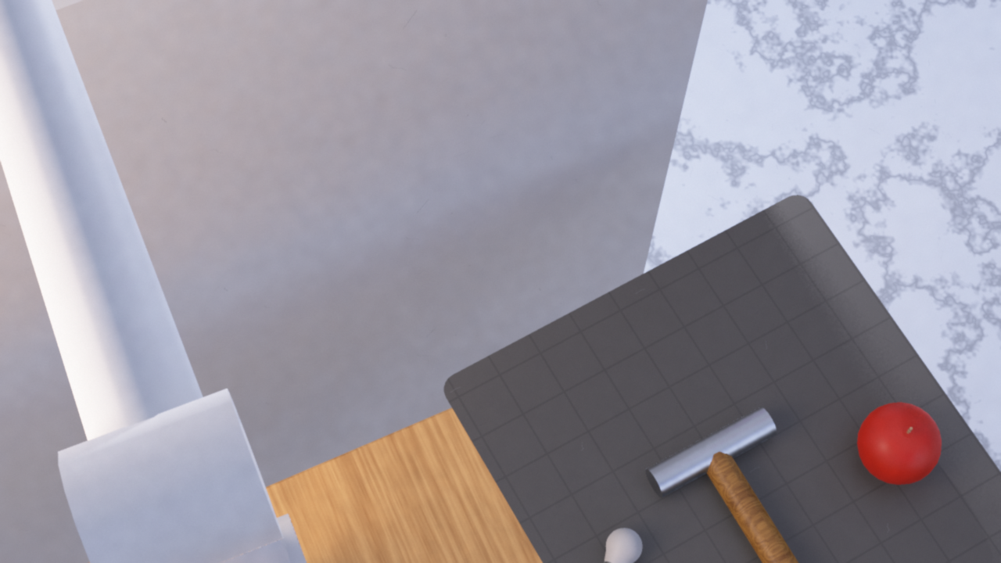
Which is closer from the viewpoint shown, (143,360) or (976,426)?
(143,360)

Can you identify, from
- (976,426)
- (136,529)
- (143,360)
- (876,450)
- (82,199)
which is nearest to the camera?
(136,529)

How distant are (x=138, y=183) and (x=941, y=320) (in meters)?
1.231

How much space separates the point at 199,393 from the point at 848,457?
2.882 ft

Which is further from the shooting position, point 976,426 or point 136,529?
point 976,426

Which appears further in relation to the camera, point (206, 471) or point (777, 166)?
point (777, 166)

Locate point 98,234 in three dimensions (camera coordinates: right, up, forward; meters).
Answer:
(-0.157, 0.018, 0.660)

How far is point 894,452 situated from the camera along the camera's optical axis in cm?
134.1

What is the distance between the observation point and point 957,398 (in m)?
2.111

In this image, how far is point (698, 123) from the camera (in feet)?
7.400

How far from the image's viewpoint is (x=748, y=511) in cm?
135.4

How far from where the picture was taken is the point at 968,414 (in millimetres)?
2103

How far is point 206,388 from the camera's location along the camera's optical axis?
1664 mm

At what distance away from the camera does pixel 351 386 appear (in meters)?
1.840

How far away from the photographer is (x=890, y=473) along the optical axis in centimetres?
135.0

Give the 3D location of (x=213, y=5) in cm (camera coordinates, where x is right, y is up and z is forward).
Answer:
(-18.6, 17.9, 109.1)

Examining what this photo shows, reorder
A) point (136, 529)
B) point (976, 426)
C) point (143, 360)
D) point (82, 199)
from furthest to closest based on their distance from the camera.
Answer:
point (976, 426), point (82, 199), point (143, 360), point (136, 529)

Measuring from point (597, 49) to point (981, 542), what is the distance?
509mm

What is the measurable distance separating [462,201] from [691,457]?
0.331 meters

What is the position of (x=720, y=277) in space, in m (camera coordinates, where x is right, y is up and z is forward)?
(0.190, 0.004, 1.459)

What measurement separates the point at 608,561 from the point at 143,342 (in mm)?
779

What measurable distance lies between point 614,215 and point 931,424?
476 millimetres

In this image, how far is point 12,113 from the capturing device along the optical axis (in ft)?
2.350
